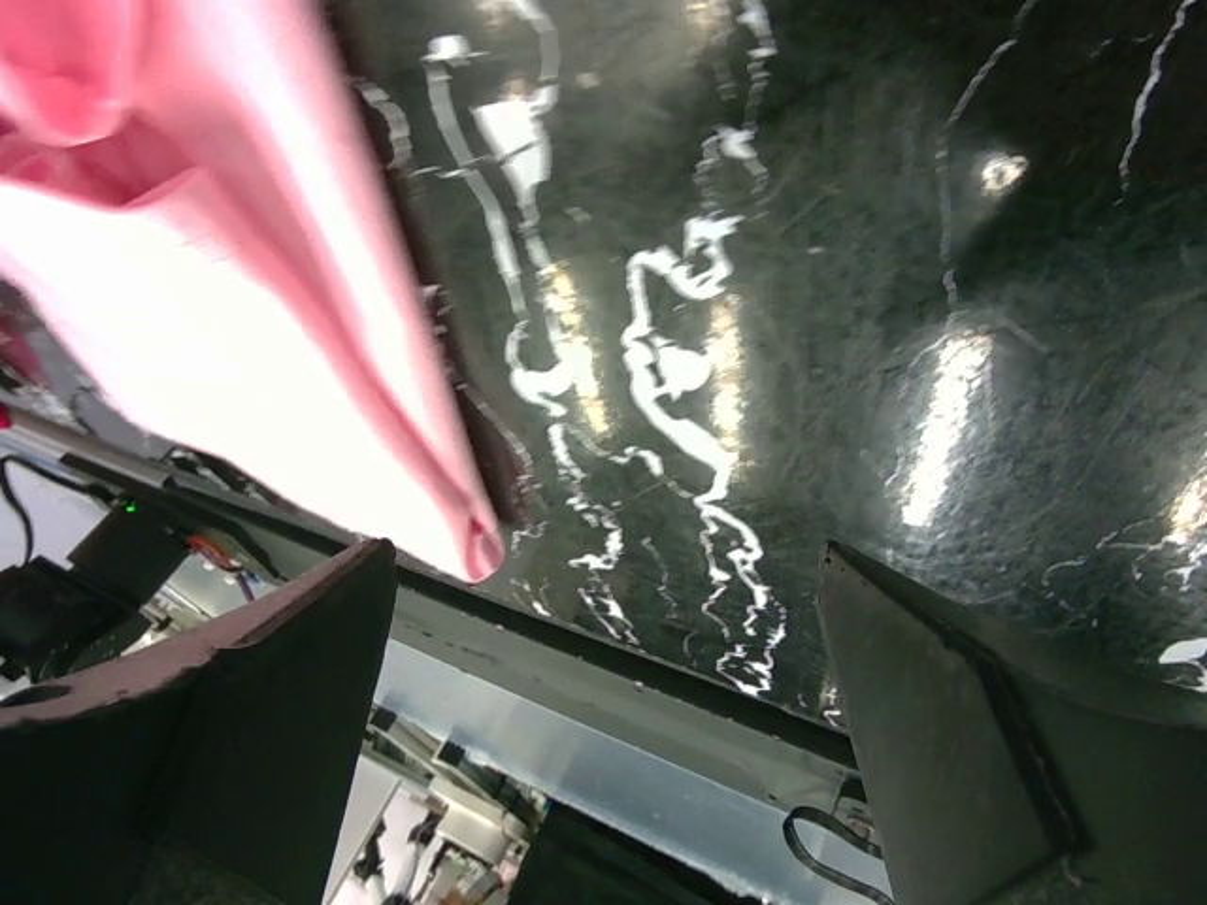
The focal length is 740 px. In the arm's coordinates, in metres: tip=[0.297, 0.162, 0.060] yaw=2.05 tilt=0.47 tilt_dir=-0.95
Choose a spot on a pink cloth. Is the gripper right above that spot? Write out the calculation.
Pink cloth: pixel (198, 234)
Going straight down, the gripper lands at: (700, 383)
Gap right in the picture ≈ -0.117 m
Gap up in the picture ≈ 0.026 m
Picture right, in the arm's axes = (cos(yaw), sin(yaw)) = (cos(2.05), sin(2.05)) = (-0.461, 0.887)
Picture up, in the arm's axes = (-sin(yaw), cos(yaw)) = (-0.887, -0.461)
Move = gap right * picture right + gap up * picture up = -0.117 * (-0.461, 0.887) + 0.026 * (-0.887, -0.461) = (0.031, -0.116) m
New position = tip + move = (0.297, 0.162) + (0.031, -0.116) = (0.328, 0.046) m
Distance to move = sqrt(0.031^2 + (-0.116)^2) = 0.120 m
Lined up (within 0.02 m)? 0.120 >= 0.02, so no
